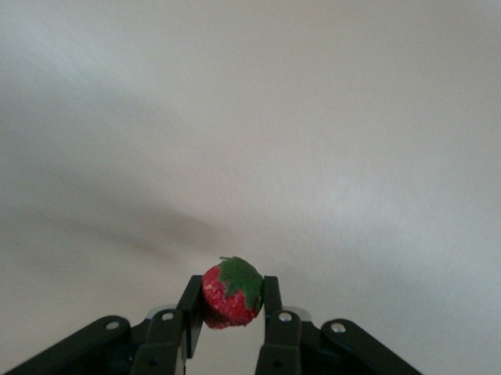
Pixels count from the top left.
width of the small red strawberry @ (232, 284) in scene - 0.027 meters
